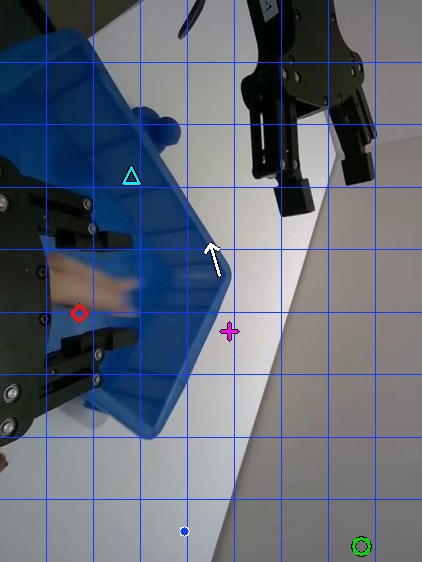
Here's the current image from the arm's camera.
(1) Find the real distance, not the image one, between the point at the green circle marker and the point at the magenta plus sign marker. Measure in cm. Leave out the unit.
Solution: 28.5
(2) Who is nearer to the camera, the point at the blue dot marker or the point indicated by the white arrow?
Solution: point indicated by the white arrow
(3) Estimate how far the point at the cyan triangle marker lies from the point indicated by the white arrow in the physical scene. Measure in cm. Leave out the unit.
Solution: 9.4
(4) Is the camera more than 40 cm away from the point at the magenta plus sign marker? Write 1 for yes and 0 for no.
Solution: 1
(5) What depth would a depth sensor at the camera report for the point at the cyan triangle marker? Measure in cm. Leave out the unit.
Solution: 29.3
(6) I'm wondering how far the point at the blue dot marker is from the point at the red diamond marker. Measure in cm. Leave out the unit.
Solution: 29.1
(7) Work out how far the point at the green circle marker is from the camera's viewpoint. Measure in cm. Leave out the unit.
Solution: 38.3
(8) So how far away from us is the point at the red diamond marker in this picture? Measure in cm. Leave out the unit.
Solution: 29.5
